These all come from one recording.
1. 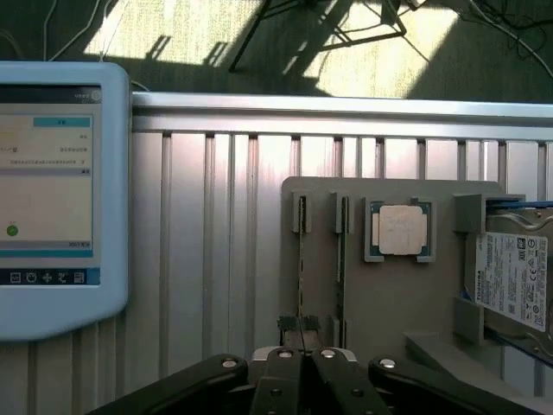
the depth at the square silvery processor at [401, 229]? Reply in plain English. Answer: I'd say 29.8 cm.
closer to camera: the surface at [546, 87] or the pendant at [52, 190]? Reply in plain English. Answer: The pendant at [52, 190] is closer.
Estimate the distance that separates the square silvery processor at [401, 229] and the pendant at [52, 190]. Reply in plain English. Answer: Around 29.6 cm.
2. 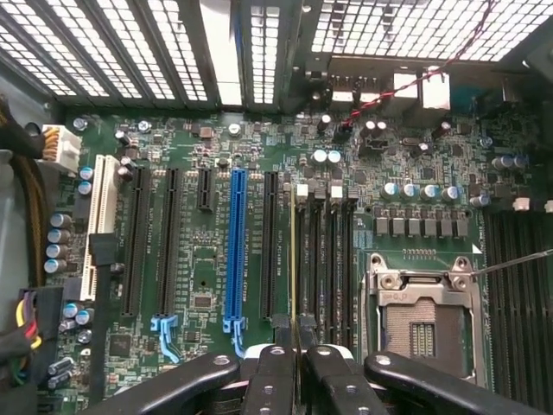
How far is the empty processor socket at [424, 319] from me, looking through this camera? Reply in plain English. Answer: I'd say 20.7 cm.
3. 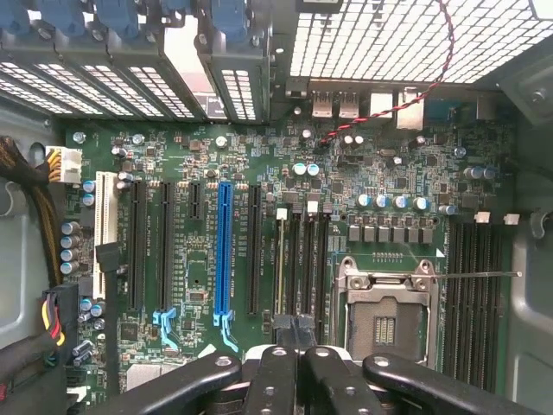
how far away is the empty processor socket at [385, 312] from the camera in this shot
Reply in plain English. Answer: I'd estimate 24.0 cm.
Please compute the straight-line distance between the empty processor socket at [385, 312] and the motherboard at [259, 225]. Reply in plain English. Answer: My estimate is 10.9 cm.
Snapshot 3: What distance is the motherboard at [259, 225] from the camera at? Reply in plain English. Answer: The camera is 23.3 cm from the motherboard at [259, 225].
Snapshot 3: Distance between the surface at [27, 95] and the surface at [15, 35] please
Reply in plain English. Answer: roughly 7.2 cm
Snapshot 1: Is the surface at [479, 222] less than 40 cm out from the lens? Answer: yes
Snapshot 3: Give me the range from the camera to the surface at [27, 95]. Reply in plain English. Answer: Depth: 18.9 cm.
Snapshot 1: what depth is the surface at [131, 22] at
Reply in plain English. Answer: Looks like 114.6 cm.
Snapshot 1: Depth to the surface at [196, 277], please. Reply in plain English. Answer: The depth is 31.0 cm.
